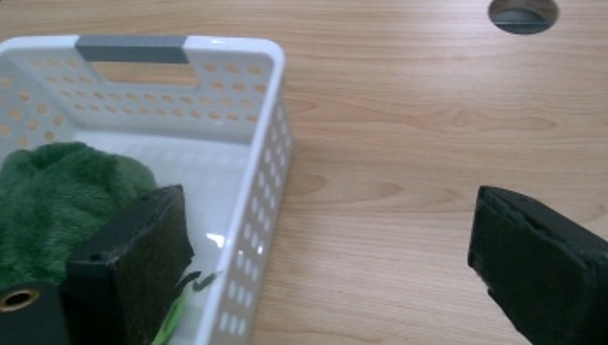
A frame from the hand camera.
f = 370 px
From the camera, how far is the point at column 242, row 7? Answer in inches. Format: JSON -> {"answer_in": 14}
I'd like the distance from the camera to the point at column 596, row 227. Answer in inches. Format: JSON -> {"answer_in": 8}
is the point at column 437, row 64 behind the point at column 470, row 170 depth-wise
Format: JSON -> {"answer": true}
Which one's further back, the point at column 110, row 169 or the point at column 334, row 232? Format: JSON -> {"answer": "point at column 334, row 232"}
